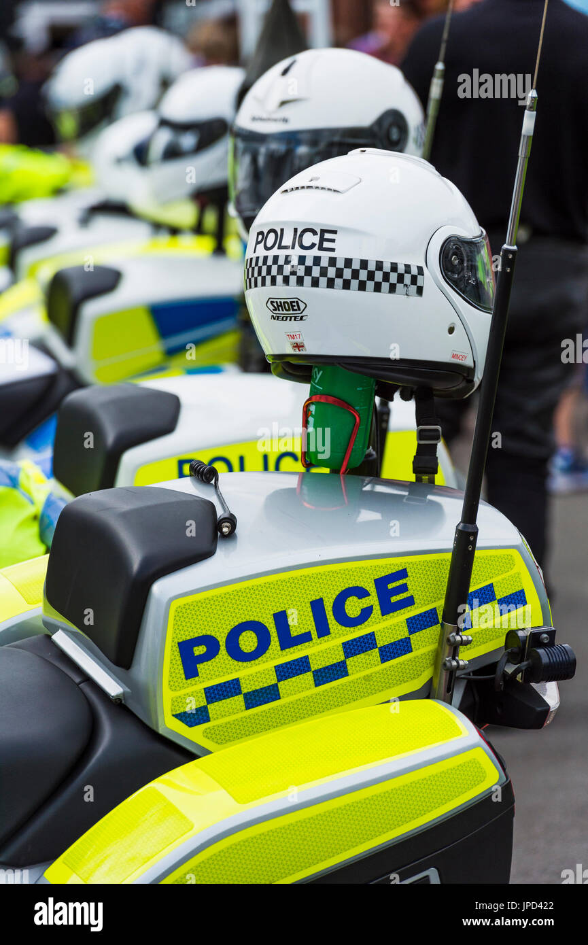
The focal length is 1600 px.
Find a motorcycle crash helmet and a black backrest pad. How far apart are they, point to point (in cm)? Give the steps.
Motorcycle crash helmet: pixel (372, 275), depth ≈ 174.1 cm
Black backrest pad: pixel (123, 557), depth ≈ 164.5 cm
Difference across the image ≈ 39.9 cm
Depth difference = 174.1 − 164.5 = 9.6 cm
Straight-line distance = √(difference across the image² + depth difference²) = √(39.9² + 9.6²) = 41.0 cm
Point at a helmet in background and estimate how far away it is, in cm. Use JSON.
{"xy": [317, 119], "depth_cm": 230.9}
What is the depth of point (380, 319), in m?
1.759
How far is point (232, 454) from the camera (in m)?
2.215
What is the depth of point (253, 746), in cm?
164.5
